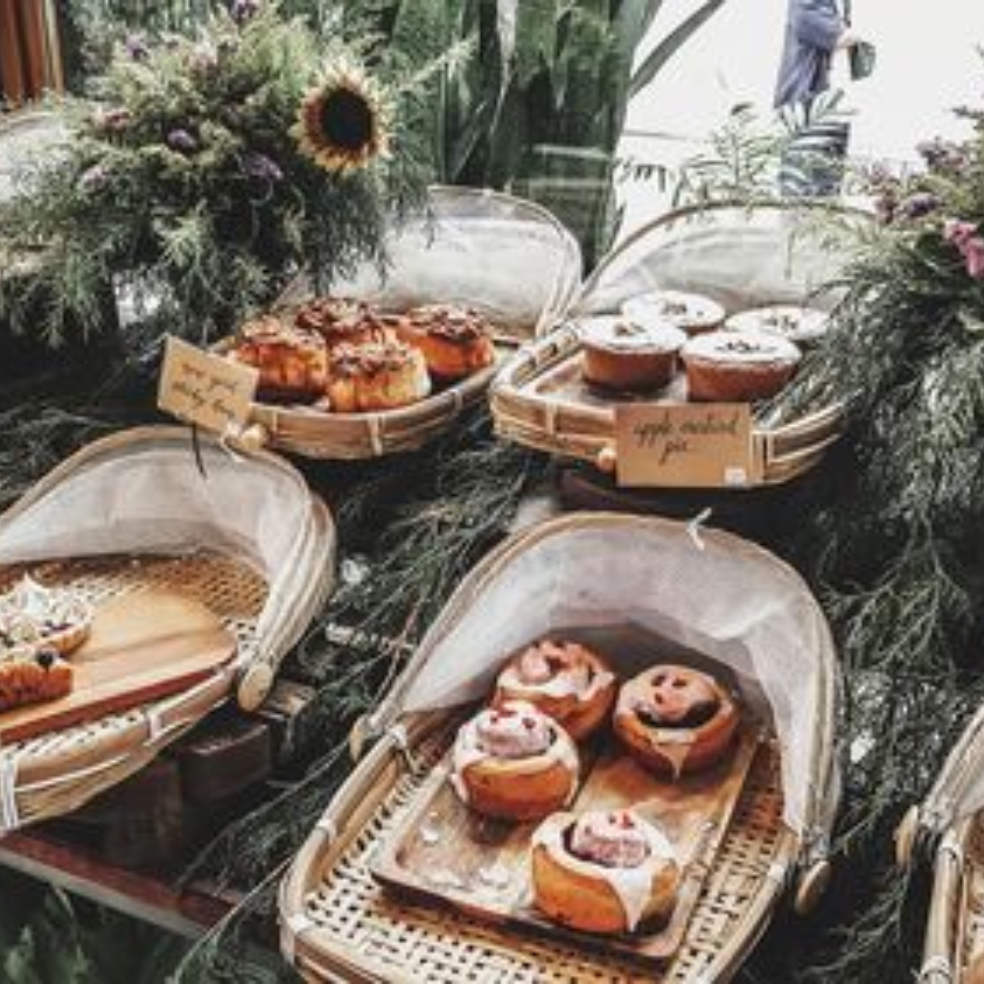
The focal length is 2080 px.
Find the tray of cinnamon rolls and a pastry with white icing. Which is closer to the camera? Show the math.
Tray of cinnamon rolls: pixel (583, 768), depth ≈ 136.9 cm
Pastry with white icing: pixel (604, 873), depth ≈ 119.0 cm
Comparison: 119.0 < 136.9
Closer: pastry with white icing
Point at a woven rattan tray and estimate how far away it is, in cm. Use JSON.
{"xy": [484, 950], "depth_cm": 120.7}
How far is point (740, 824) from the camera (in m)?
1.303
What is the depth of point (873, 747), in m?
1.274
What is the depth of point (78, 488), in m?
1.585
